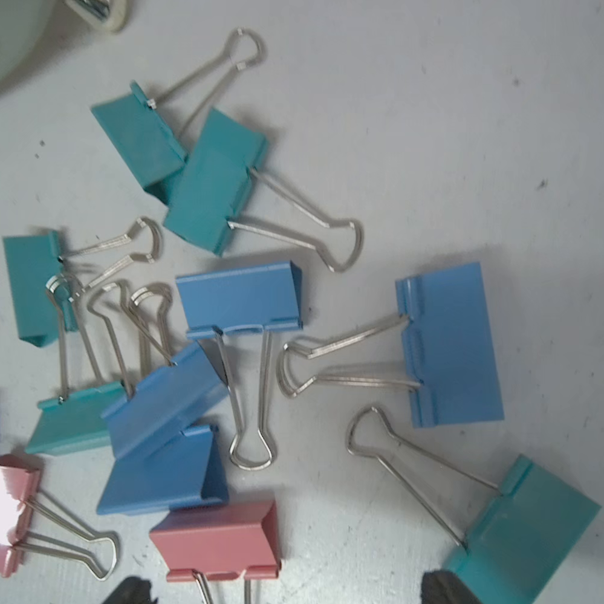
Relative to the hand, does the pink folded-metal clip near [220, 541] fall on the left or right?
left
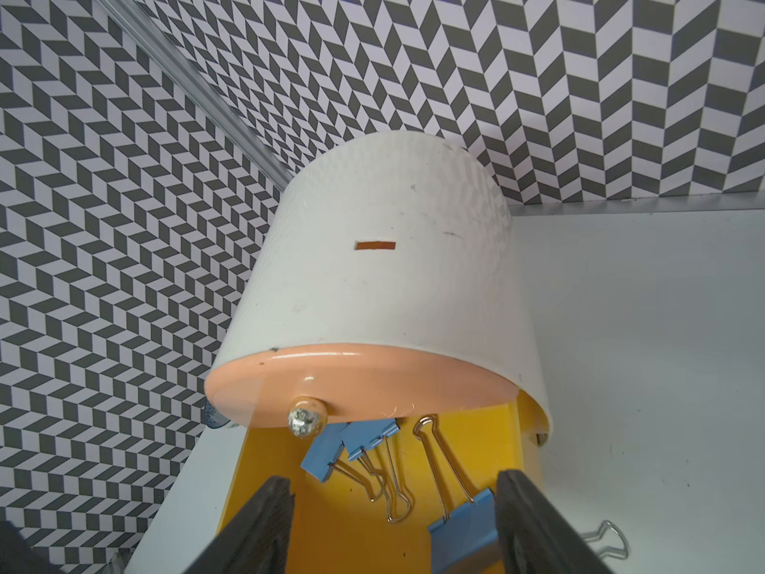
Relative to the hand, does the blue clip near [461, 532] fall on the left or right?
right
